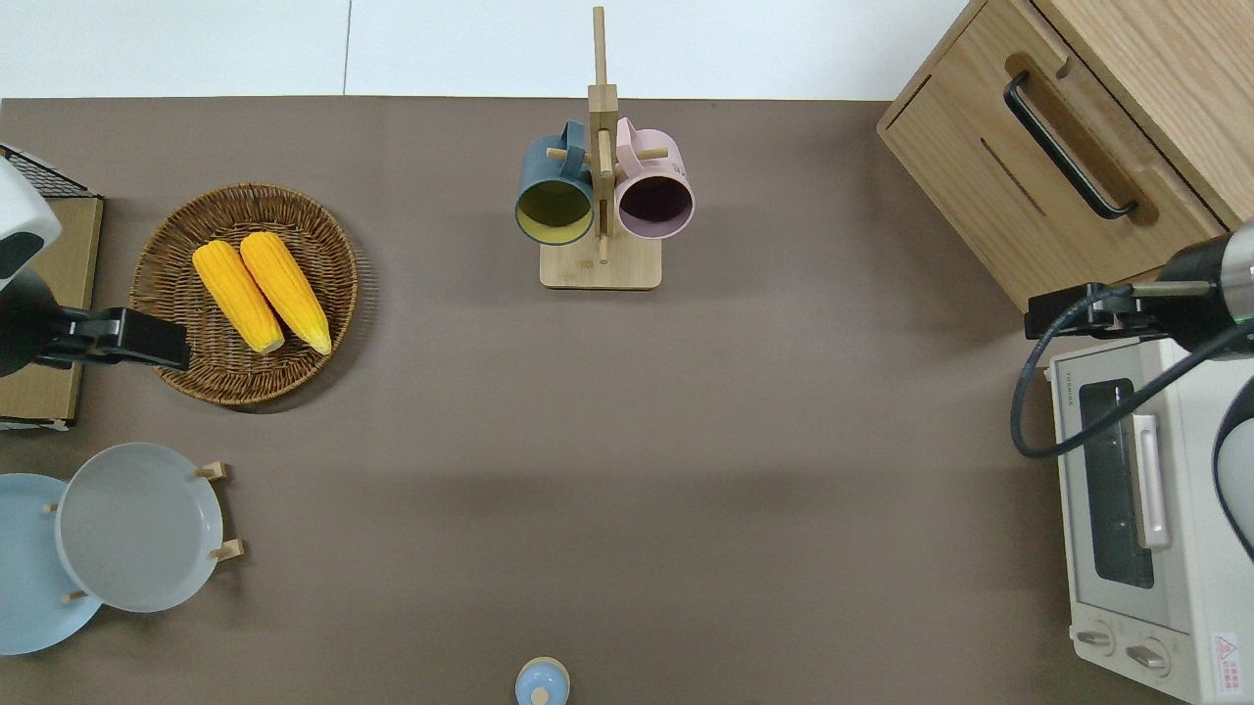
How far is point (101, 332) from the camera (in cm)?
43.1
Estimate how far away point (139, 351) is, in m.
0.45
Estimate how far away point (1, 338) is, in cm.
38.4
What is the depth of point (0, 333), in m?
0.38
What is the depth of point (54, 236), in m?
0.37
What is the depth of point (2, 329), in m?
0.38
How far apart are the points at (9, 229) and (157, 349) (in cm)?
12.7
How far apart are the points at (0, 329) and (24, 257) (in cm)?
5.4
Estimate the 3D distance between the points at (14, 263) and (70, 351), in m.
0.11
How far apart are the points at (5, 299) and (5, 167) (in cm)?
7.4
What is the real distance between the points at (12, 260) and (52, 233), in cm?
2.3
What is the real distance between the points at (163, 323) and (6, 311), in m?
0.09
